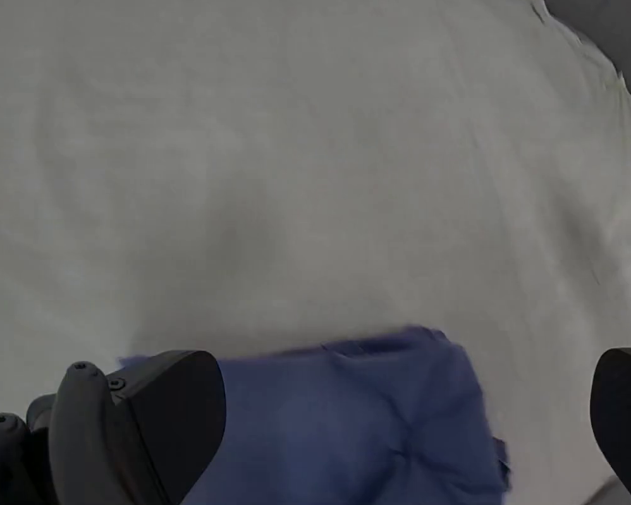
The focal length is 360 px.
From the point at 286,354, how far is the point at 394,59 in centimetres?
39.0

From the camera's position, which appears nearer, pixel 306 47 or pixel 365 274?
pixel 365 274

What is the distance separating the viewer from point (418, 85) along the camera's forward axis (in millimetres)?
408

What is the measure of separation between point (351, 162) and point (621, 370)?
0.30 metres

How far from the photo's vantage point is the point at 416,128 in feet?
1.22

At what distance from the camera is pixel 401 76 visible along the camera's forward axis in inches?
16.11

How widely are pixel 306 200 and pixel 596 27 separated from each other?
2.993 ft

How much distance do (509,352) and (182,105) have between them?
1.252 ft

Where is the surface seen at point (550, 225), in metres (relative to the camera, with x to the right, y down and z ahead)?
(0.266, -0.023, 0.349)

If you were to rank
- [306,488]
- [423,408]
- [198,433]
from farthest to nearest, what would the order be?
[423,408] → [306,488] → [198,433]

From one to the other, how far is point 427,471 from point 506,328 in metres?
0.14

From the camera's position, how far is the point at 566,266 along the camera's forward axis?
328 millimetres

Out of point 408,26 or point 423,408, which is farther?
point 408,26

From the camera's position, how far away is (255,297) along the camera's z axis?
267 mm

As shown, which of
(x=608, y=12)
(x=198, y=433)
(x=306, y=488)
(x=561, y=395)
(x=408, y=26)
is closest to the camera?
(x=198, y=433)

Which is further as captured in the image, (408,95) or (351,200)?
(408,95)

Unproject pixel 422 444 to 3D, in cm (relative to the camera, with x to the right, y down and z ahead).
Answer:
(6.7, 14.2, 23.1)

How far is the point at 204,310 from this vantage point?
0.840 feet

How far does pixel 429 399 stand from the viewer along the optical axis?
0.790ft

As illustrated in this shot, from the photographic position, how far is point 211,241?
0.913 feet

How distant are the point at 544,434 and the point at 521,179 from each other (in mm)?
290

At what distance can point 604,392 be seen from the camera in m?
0.07

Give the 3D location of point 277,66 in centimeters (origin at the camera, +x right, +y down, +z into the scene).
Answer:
(-5.3, -20.8, 37.4)
